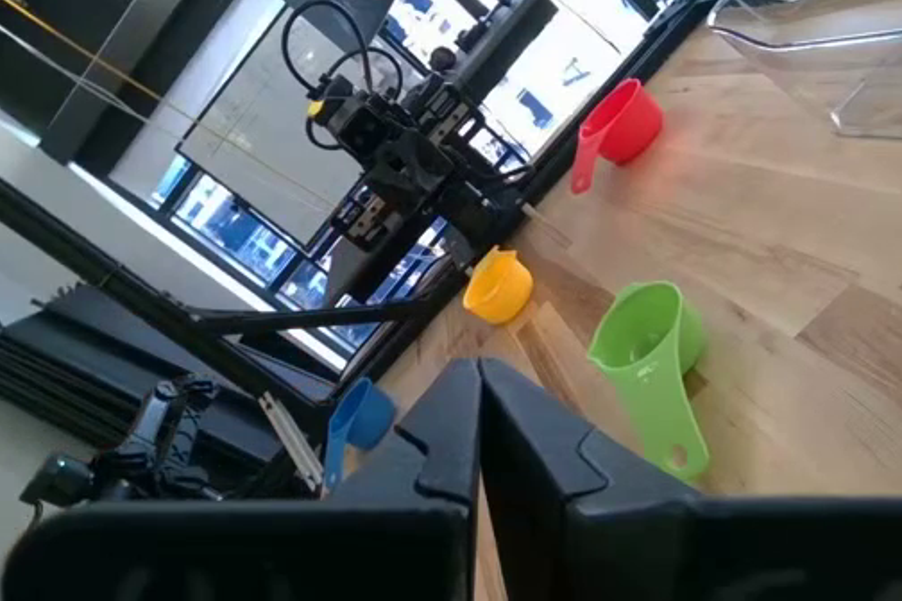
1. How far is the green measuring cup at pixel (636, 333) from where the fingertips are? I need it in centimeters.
29.4 centimeters
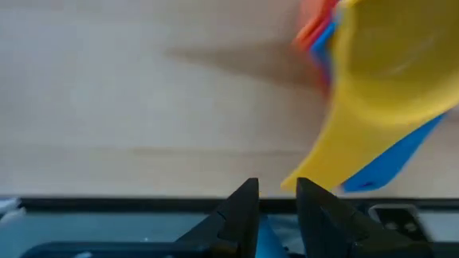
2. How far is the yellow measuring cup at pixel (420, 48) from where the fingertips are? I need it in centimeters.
9.8 centimeters
